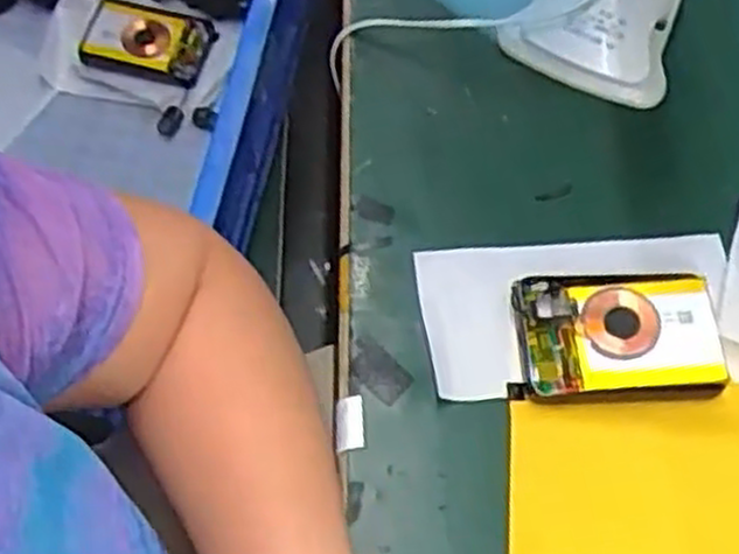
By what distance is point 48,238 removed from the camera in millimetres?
331

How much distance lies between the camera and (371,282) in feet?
1.71

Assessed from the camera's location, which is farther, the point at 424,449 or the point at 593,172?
the point at 593,172

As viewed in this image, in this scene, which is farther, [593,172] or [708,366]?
[593,172]

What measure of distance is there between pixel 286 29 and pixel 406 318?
347mm

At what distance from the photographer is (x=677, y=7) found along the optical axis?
1.996 ft

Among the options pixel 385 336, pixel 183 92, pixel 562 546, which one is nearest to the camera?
pixel 562 546

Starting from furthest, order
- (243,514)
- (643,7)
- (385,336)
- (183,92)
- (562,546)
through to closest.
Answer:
1. (183,92)
2. (643,7)
3. (385,336)
4. (562,546)
5. (243,514)

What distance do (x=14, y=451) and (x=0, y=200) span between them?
0.288 ft

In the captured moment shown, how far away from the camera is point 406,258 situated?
1.746 ft

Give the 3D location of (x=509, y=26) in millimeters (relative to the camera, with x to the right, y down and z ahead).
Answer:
(88, -157, 580)

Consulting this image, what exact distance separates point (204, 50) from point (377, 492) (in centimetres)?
49.0

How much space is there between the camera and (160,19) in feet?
2.70

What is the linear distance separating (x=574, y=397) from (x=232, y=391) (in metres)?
0.18

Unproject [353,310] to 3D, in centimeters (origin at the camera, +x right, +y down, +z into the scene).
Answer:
(-0.9, 1.9, 51.3)

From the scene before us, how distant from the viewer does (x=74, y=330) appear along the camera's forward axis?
1.136ft

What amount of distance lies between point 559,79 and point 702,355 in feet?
0.65

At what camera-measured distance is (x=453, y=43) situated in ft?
1.91

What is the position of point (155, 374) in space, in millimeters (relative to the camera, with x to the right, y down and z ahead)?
(-96, 44, 415)

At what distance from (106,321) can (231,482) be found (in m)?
0.09

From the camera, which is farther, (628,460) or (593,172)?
(593,172)

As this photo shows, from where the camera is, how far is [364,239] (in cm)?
53.5

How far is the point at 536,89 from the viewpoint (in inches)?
22.91
